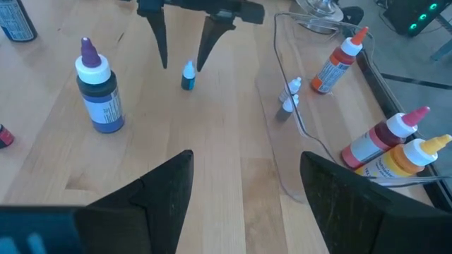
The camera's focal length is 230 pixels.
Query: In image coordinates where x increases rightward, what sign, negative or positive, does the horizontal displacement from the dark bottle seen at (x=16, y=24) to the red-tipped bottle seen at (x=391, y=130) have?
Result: positive
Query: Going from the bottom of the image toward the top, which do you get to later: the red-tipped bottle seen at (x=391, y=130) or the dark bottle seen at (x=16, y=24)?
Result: the dark bottle
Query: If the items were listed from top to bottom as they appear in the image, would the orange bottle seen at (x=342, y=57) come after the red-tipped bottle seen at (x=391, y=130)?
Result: no
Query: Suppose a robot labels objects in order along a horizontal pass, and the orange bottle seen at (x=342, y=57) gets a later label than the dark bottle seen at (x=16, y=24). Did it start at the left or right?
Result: left
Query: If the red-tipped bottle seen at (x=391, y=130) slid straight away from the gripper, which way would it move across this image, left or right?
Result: right
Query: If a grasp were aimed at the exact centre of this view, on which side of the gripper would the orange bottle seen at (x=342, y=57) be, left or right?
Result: right
